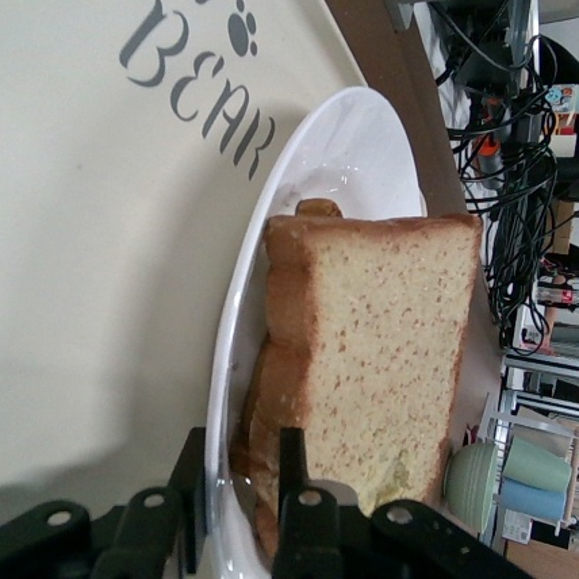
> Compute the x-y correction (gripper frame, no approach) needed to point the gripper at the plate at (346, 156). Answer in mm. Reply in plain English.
The alignment correction needed for the plate at (346, 156) in gripper coordinates is 41mm to the right and 103mm up.
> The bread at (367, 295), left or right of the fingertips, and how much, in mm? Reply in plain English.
Compared with the fingertips, the bread at (367, 295) sits off to the side by 40mm to the right.
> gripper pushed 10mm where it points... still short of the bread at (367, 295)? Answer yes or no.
Yes.
